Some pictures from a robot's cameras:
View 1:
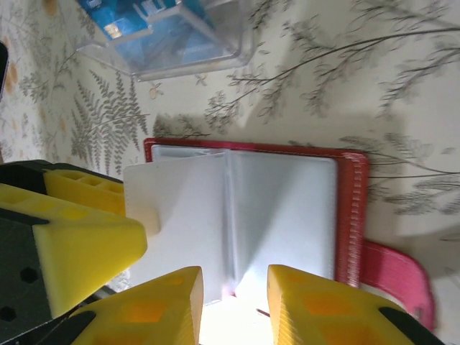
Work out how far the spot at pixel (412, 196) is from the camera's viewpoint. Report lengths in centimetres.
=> 11.2 cm
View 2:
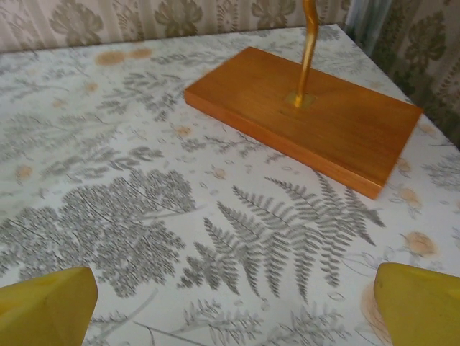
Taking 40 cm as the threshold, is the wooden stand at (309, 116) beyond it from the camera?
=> No
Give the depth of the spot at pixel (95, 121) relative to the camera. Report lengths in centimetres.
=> 28.9 cm
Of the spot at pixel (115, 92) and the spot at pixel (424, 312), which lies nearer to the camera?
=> The spot at pixel (424, 312)
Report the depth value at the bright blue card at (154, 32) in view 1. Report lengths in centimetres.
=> 13.5 cm
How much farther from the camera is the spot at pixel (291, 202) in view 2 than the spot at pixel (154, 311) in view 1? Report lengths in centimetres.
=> 15.5 cm
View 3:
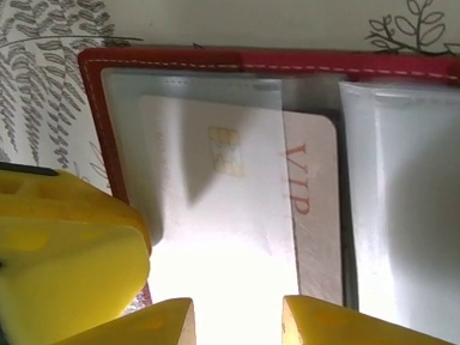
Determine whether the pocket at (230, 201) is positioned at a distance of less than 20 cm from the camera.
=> Yes
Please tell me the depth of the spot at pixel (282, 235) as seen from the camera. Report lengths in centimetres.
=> 10.7 cm
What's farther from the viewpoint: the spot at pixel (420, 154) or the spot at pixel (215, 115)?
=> The spot at pixel (215, 115)
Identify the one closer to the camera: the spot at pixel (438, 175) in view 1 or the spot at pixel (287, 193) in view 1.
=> The spot at pixel (438, 175) in view 1
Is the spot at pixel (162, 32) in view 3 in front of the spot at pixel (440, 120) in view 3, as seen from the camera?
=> No
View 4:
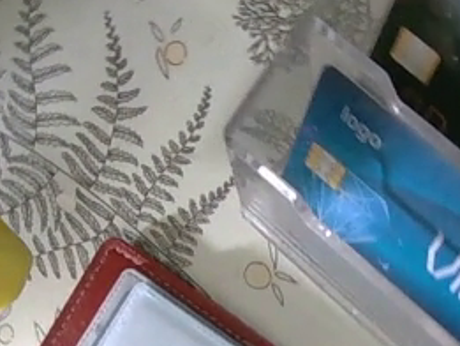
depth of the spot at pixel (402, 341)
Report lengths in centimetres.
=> 17.8 cm
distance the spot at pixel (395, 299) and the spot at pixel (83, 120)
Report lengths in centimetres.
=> 11.8 cm
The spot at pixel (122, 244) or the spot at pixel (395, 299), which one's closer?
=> The spot at pixel (395, 299)
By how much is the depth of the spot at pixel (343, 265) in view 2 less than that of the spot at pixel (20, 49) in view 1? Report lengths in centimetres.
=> 16.7 cm
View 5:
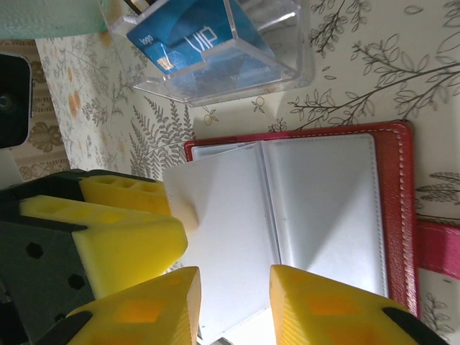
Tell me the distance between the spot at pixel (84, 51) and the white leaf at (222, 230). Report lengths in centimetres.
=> 33.8 cm
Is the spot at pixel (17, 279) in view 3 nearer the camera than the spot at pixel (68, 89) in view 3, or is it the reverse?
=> The spot at pixel (17, 279) in view 3
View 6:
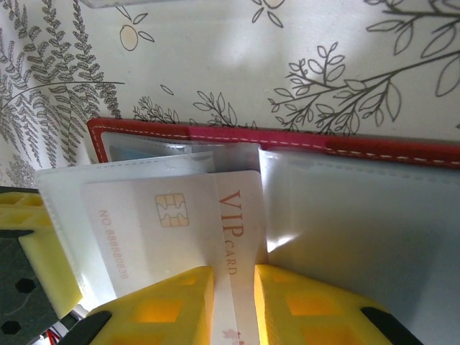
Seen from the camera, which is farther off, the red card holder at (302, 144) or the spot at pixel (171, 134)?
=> The spot at pixel (171, 134)
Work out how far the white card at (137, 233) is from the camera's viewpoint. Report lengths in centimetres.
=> 9.4 cm
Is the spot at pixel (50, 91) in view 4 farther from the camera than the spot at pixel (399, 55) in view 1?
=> Yes
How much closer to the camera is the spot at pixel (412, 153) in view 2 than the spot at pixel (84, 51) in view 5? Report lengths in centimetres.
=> 9.7 cm
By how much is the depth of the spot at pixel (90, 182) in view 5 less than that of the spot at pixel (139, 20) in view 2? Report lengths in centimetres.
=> 25.0 cm
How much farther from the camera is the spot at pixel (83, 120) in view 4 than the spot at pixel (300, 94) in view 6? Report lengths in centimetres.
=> 16.4 cm
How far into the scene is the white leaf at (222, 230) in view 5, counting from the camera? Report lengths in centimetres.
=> 14.1 cm
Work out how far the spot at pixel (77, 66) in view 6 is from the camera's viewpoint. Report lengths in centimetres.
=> 11.2 cm
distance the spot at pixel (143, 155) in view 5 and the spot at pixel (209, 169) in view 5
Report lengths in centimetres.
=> 18.5 cm
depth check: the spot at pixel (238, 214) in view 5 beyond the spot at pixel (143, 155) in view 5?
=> No
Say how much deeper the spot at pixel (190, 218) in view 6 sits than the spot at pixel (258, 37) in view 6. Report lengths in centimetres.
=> 2.0 cm
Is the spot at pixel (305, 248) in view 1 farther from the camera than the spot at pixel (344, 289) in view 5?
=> Yes
